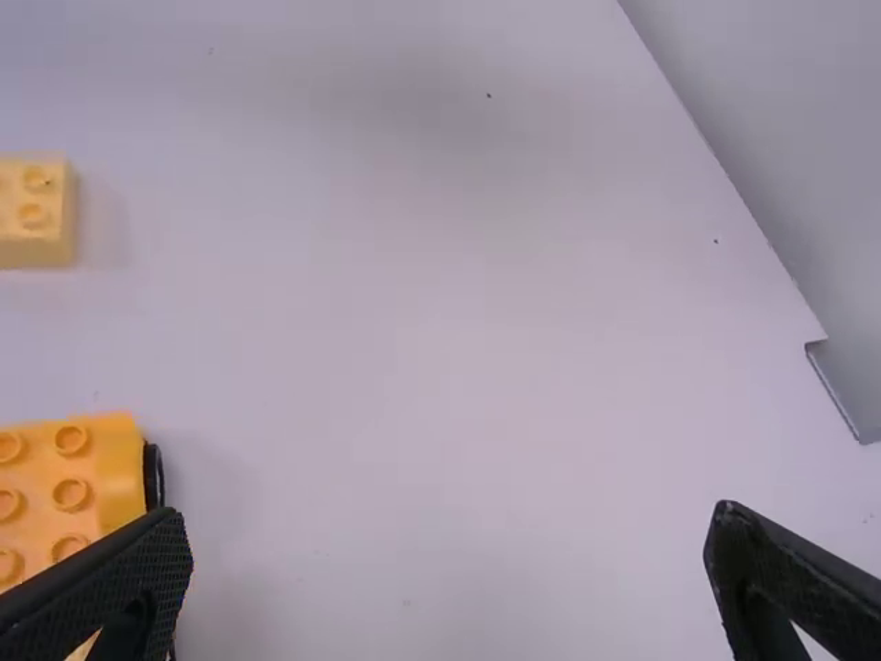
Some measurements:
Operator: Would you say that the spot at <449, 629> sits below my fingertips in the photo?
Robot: yes
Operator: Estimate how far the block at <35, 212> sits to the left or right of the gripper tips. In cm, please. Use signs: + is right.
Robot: -14.5
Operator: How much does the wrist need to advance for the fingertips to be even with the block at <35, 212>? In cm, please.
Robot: 11.8
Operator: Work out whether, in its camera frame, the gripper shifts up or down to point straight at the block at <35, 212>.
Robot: up
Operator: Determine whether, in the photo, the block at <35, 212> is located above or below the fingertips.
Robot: above
